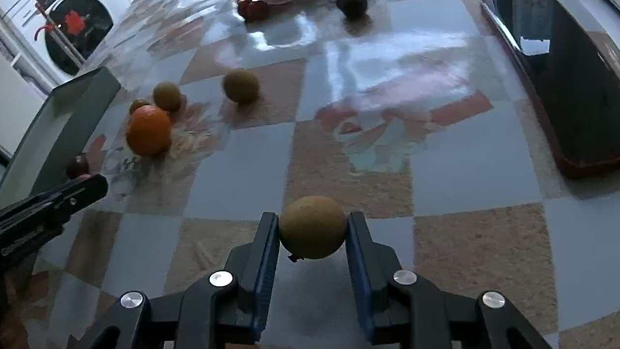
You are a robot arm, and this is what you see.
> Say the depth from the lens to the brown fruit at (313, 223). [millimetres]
106 millimetres
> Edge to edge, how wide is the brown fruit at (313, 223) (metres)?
0.025 metres
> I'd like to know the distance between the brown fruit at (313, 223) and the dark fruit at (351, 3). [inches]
7.3 inches
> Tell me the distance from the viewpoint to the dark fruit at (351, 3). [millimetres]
220 millimetres
